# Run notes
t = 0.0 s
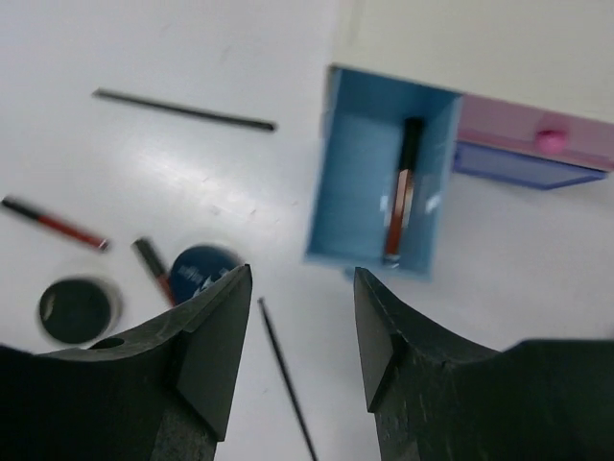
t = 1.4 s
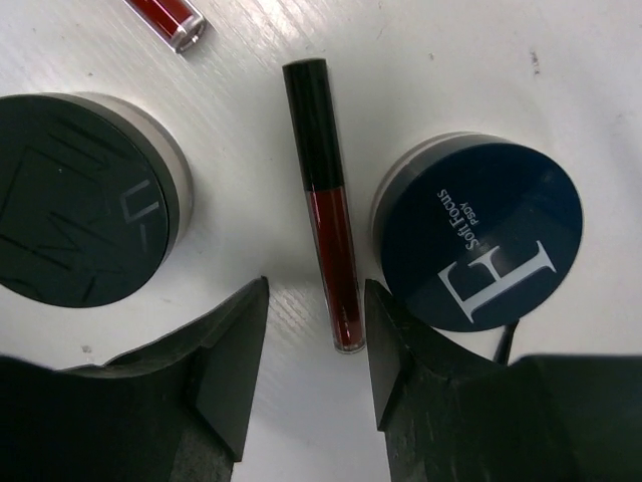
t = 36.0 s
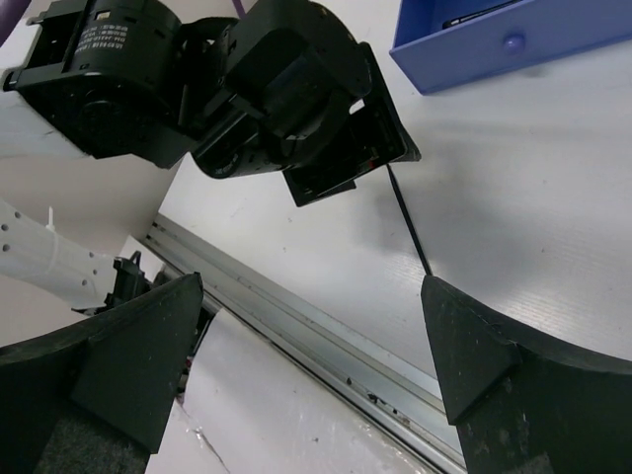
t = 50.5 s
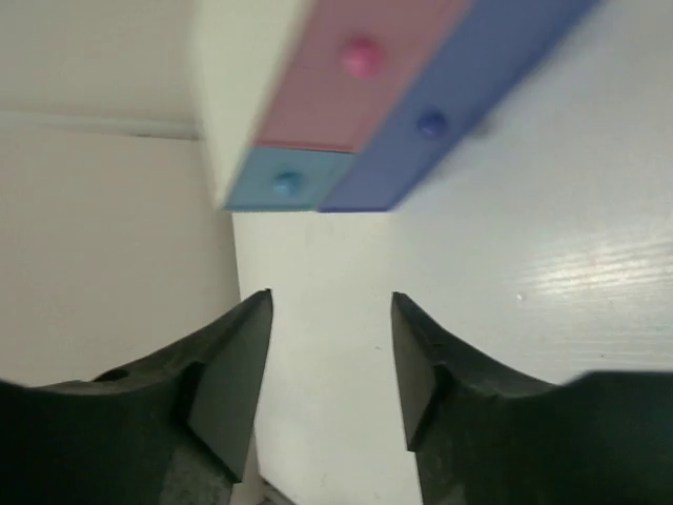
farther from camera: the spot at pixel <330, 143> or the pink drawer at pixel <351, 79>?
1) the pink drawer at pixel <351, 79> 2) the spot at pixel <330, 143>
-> 2
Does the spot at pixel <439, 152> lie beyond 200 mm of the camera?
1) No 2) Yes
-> 2
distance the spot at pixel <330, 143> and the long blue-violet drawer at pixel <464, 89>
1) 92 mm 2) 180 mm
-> 1
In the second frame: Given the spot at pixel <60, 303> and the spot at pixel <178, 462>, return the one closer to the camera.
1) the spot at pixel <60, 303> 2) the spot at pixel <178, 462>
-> 2
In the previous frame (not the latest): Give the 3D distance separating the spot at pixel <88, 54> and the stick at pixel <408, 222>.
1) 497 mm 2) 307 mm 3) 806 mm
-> 2
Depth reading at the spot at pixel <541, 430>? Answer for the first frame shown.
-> 32 mm
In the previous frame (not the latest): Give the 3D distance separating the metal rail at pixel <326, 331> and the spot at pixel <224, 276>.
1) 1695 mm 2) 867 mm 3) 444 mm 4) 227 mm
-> 4
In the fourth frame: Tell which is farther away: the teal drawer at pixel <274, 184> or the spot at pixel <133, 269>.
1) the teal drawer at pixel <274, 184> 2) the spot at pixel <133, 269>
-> 2
